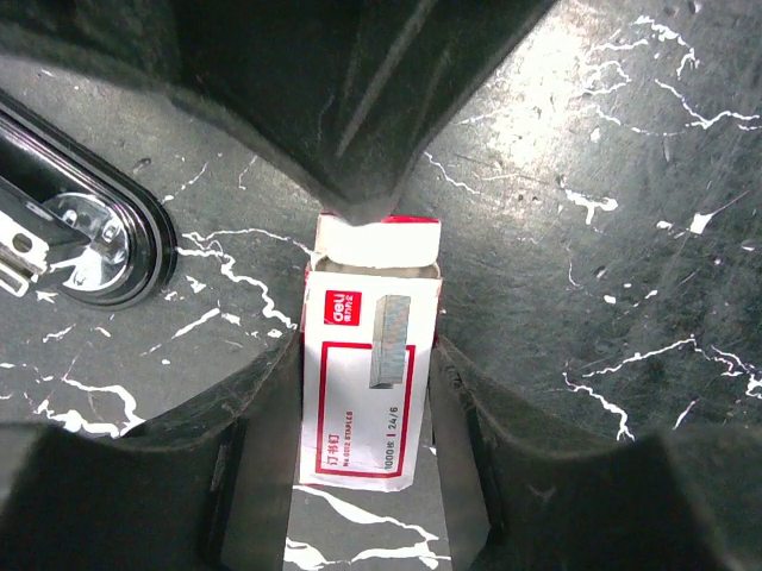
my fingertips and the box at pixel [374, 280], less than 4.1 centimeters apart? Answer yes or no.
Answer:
yes
